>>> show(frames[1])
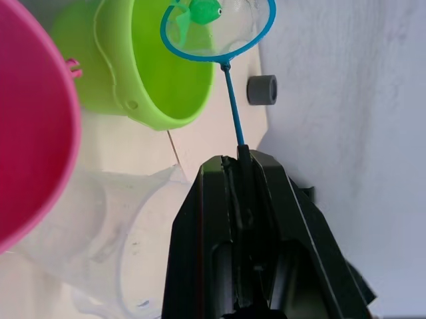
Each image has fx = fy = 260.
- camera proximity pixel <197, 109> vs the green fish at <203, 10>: The green fish at <203, 10>
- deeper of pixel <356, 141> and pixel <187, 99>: Pixel <356, 141>
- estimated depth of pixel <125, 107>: 18 cm
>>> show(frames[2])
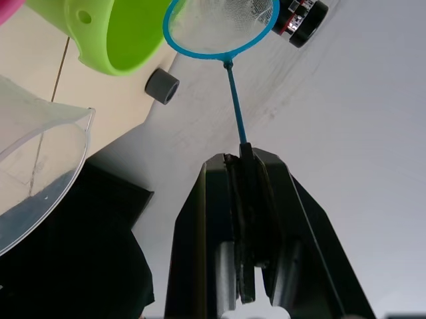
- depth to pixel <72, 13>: 14 cm
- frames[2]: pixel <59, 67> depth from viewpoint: 26 cm
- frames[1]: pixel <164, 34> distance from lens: 16 cm
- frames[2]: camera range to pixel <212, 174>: 7 cm
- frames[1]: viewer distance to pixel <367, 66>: 57 cm
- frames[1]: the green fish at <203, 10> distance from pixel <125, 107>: 8 cm
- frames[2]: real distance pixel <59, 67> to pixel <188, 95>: 38 cm
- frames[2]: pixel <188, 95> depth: 63 cm
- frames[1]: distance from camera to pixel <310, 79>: 64 cm
